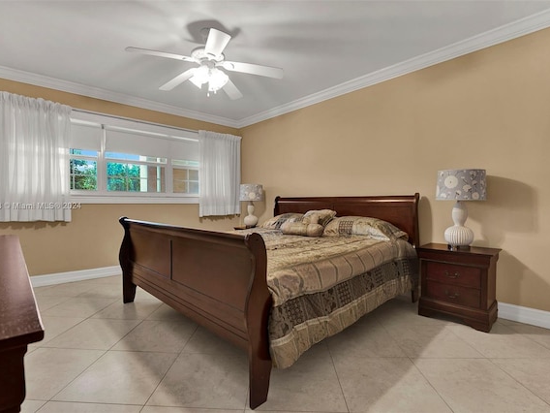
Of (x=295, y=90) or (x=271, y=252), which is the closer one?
(x=271, y=252)

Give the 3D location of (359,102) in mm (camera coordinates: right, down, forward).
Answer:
(1083, -1335, 3678)

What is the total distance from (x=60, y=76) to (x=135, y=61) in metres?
1.13

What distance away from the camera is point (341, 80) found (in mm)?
3662

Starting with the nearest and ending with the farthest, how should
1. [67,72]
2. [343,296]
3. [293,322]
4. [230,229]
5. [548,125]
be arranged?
[293,322] → [343,296] → [548,125] → [67,72] → [230,229]

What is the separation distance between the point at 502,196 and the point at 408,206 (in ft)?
2.64

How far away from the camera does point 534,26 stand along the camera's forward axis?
8.26ft

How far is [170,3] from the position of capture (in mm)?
2197

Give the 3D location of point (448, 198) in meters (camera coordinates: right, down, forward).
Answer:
(1.54, -0.07, 2.57)

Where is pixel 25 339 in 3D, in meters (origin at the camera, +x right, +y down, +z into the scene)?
(-0.45, 0.24, 0.50)

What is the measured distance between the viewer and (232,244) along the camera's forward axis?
161 cm

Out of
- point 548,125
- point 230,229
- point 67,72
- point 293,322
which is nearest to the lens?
point 293,322

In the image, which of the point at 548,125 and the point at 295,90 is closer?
the point at 548,125

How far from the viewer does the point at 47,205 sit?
3.43m

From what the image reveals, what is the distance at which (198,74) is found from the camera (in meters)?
2.59

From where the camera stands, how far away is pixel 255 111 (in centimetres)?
480

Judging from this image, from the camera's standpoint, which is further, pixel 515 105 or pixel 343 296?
pixel 515 105

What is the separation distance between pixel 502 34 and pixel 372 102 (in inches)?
50.6

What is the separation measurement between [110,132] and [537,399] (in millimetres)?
4987

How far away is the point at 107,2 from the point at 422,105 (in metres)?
3.12

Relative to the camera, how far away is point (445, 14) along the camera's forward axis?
2.42 m

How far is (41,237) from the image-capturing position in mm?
3453

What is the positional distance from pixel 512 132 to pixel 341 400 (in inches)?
107
